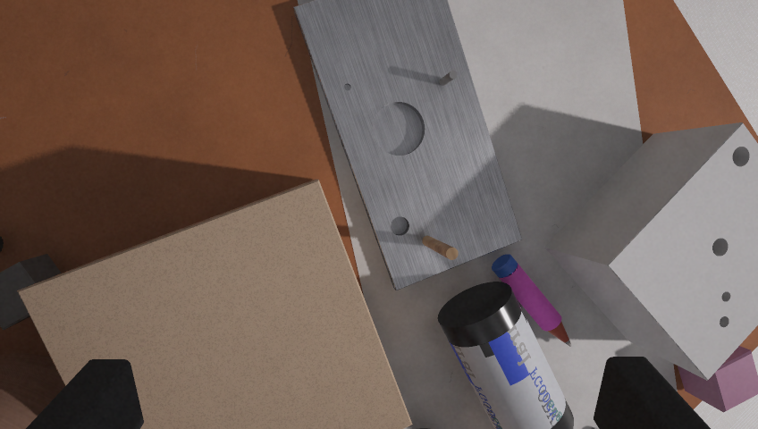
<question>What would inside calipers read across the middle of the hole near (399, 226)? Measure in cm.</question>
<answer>1.3</answer>
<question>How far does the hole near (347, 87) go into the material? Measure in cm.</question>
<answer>0.3</answer>
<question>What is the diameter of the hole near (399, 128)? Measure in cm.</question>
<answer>3.6</answer>
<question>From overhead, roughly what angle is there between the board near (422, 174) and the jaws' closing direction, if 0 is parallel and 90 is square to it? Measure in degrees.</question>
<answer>70</answer>
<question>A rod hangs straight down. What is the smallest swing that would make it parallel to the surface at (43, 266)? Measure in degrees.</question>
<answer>0</answer>
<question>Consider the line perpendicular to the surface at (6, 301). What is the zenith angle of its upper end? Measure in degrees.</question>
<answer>0</answer>
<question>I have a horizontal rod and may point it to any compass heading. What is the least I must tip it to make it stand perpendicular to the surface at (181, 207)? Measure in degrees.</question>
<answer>90</answer>
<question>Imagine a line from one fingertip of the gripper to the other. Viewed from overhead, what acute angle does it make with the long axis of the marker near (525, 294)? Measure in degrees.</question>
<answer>49</answer>
